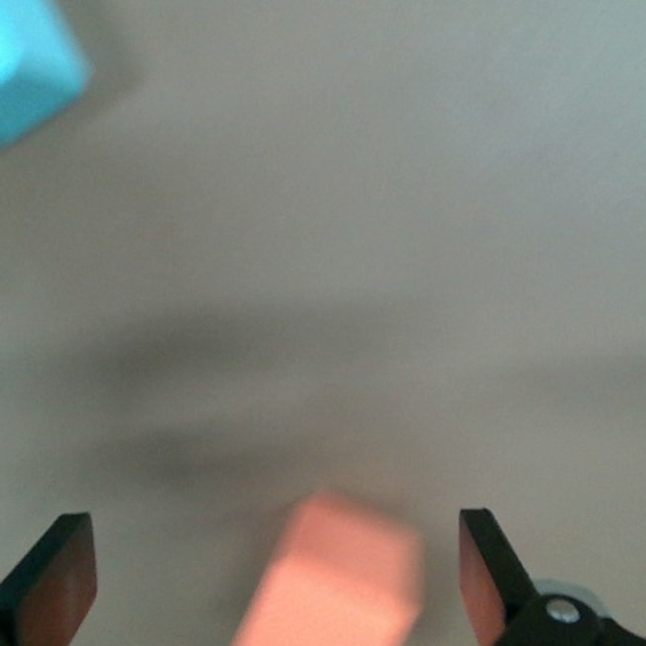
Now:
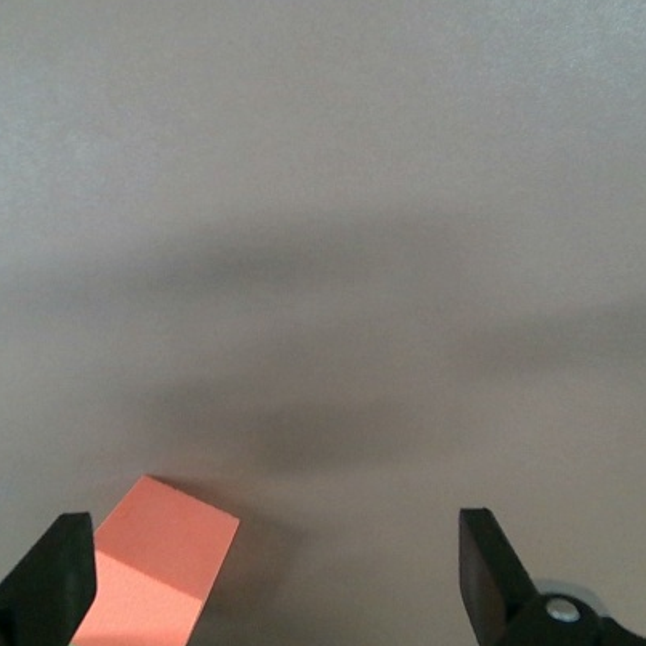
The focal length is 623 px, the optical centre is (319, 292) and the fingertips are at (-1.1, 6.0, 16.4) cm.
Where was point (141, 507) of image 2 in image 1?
[325, 515]
